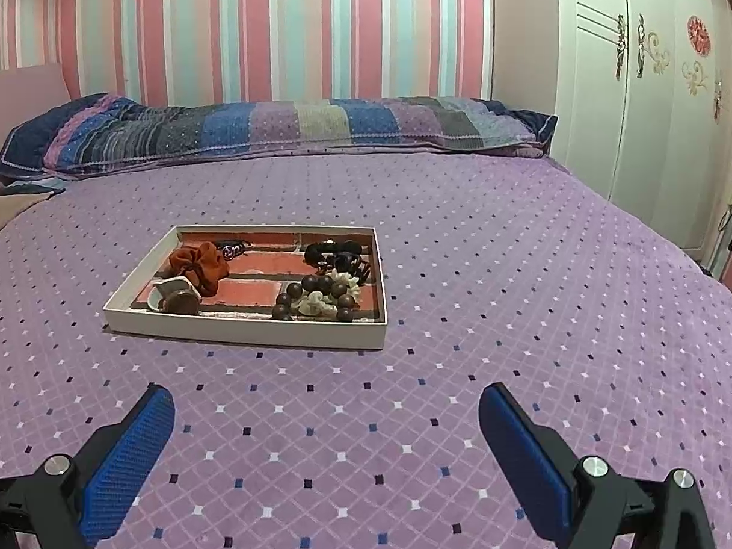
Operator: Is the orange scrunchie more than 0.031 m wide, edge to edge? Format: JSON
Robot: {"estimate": true}
